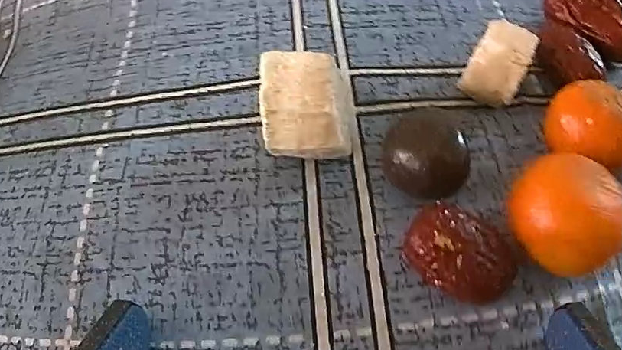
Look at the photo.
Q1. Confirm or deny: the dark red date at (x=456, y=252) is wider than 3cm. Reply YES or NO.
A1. NO

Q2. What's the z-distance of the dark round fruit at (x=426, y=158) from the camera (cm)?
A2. approx. 12.4cm

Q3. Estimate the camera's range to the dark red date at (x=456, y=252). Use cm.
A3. approx. 10.8cm

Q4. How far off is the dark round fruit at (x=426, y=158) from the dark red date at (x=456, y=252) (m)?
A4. approx. 0.028m

